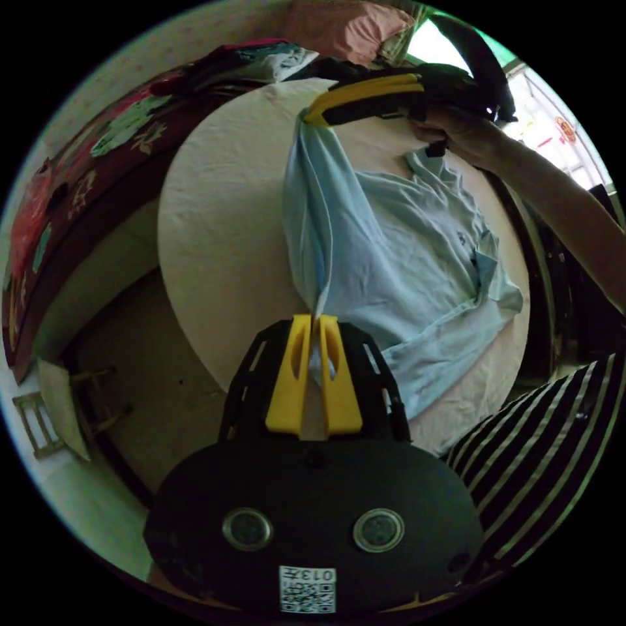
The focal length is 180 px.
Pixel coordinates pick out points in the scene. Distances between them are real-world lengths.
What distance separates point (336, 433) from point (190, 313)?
0.167 meters

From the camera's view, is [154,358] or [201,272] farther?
[154,358]

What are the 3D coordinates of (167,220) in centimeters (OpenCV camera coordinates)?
(-16.9, -11.0, 15.2)

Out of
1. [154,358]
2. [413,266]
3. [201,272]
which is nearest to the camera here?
[201,272]

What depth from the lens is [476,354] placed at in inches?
8.99

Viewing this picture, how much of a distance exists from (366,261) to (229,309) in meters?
0.145

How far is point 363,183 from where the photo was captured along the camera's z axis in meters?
0.198

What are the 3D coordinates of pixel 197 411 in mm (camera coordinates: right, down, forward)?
(-609, 483, 758)

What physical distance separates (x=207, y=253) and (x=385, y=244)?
198 millimetres

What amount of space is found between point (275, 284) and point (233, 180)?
144mm

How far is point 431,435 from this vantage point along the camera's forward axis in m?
0.208

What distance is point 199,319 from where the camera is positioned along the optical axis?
156 millimetres

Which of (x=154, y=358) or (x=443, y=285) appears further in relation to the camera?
(x=154, y=358)

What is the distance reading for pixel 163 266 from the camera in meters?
0.151

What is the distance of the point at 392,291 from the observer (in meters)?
0.194

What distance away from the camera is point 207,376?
79.0 cm

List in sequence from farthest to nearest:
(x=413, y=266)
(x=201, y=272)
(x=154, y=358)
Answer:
(x=154, y=358) > (x=413, y=266) > (x=201, y=272)

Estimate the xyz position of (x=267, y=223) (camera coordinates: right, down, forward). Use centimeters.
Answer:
(-5.0, -9.8, 17.5)

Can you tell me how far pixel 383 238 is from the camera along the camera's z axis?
0.199 metres

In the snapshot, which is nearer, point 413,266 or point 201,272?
point 201,272

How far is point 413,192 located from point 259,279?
0.240 m

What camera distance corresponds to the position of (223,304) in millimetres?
162

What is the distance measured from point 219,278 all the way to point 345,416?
162 millimetres
